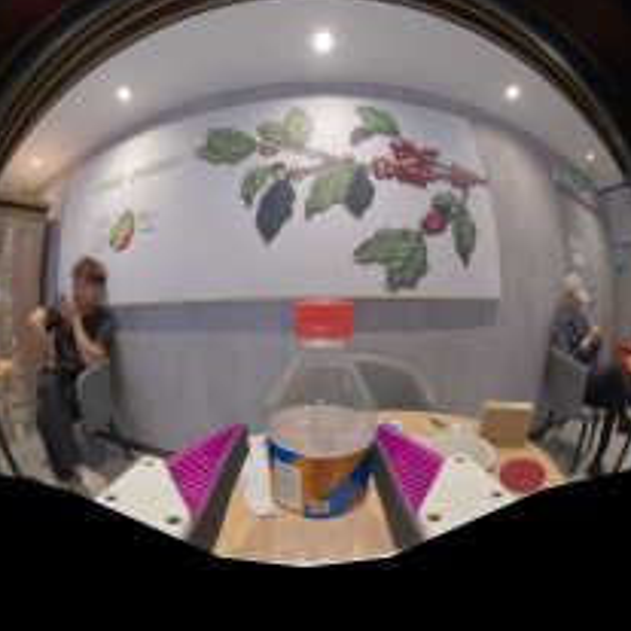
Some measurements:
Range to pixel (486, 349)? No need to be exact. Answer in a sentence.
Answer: Its depth is about 4 feet.
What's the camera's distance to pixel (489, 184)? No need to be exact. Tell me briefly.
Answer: Maybe 4 feet.
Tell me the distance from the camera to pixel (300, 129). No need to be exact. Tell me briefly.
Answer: Estimated at 4 feet.
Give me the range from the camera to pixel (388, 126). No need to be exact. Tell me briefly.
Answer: About 4 feet.
